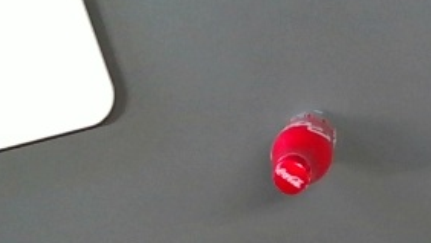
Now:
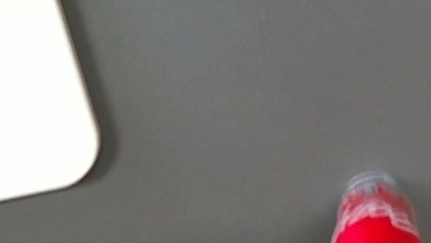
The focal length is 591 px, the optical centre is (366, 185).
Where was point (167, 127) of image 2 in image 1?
[161, 81]
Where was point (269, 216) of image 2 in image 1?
[236, 141]
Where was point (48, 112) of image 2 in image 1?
[77, 73]
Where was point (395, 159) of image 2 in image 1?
[322, 97]
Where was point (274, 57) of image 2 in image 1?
[233, 28]
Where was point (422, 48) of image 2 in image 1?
[336, 18]
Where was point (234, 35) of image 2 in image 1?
[205, 14]
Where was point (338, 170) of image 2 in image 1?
[283, 106]
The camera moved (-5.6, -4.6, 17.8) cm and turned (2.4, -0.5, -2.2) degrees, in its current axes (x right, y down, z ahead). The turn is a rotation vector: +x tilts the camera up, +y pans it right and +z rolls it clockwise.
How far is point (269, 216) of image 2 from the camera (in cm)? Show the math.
Same point in image 1: (236, 141)
Lens distortion: small
Corrected for the turn = (236, 141) rotated by (-2.4, 0.5, 2.2) degrees = (243, 161)
Shift in y = 161 - 216 = -55 px
Pixels from centre = 161 - 185 = -24 px
Depth = (focal length · move down - pixels from centre · move ahead) / shift = (591 · (-4.6) - (-24) · 17.8) / (-55) = (-2718.6 - (-427.2)) / (-55) = -2291.4 / (-55) = 41.7 cm
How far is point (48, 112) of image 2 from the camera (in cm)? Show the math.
Same point in image 1: (77, 73)
Lens distortion: small
Corrected for the turn = (77, 73) rotated by (-2.4, 0.5, 2.2) degrees = (89, 88)
Shift in x = 89 - 48 = 41 px
Pixels from centre = 89 - 366 = -277 px
Depth = (focal length · move right - pixels from centre · move ahead) / shift = (591 · (-5.6) - (-277) · 17.8) / 41 = (-3309.6 - (-4930.6)) / 41 = 1621 / 41 = 39.5 cm
